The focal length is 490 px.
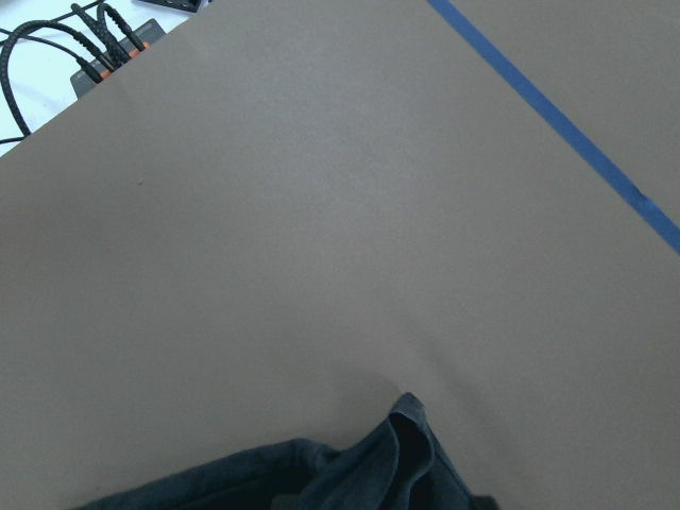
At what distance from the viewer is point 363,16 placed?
314mm

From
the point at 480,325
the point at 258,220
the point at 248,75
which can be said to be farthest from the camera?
the point at 248,75

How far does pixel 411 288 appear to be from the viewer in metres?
0.269

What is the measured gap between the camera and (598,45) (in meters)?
0.287

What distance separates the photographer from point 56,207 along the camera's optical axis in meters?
0.311

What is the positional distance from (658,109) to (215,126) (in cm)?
25.9

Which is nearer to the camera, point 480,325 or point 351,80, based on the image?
point 480,325

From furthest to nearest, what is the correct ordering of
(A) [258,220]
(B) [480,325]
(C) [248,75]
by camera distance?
1. (C) [248,75]
2. (A) [258,220]
3. (B) [480,325]

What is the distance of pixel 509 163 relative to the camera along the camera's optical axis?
27.8cm

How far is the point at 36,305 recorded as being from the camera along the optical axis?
11.66 inches

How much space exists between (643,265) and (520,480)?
0.127 meters

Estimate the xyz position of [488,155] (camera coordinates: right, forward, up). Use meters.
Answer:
(0.084, 0.281, 0.056)

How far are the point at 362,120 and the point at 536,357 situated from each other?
6.52 inches

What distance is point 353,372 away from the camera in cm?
26.2

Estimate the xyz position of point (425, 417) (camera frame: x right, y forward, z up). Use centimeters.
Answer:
(4.2, 24.7, -8.2)

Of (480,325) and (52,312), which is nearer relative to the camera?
(480,325)

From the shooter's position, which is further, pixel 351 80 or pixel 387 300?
pixel 351 80

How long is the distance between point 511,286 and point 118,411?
0.743 feet

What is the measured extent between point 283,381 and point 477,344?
0.345 ft

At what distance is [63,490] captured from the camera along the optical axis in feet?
0.875

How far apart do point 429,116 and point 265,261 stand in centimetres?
13.0

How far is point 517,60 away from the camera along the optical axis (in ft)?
0.958

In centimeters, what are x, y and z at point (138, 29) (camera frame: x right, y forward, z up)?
(-16.4, 39.6, 18.1)
